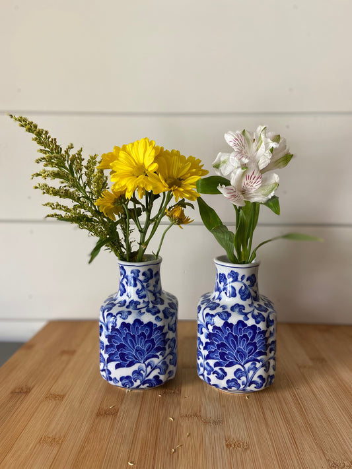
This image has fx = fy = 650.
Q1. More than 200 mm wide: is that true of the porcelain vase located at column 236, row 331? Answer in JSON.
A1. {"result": false}

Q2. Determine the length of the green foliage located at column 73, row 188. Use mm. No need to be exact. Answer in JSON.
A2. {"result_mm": 181}

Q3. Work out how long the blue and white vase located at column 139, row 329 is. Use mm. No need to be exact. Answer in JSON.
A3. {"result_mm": 143}

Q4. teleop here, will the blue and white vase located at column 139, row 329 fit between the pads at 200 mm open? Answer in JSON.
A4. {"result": true}

